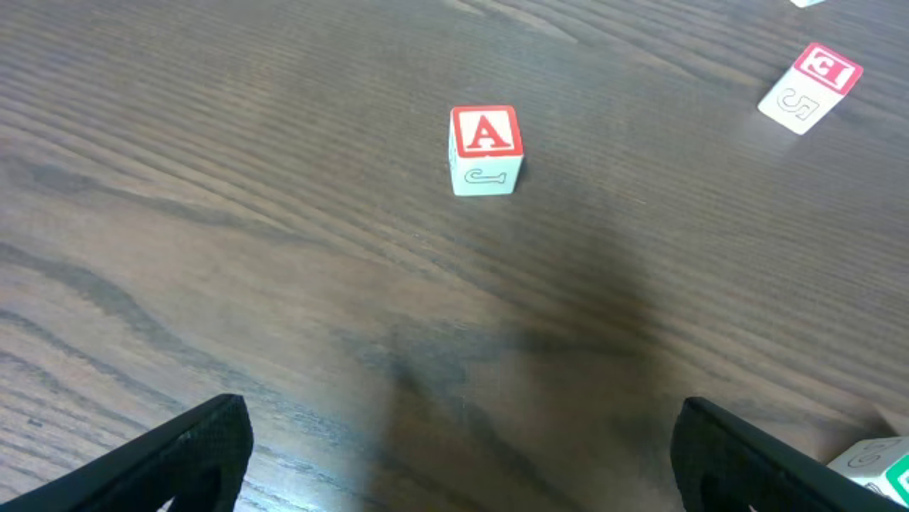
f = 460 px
> The white block at x=485, y=140: how do the jaws need to move on all three axes to get there? No need to be exact.
Right: 12 mm, up: 28 mm, forward: 136 mm.
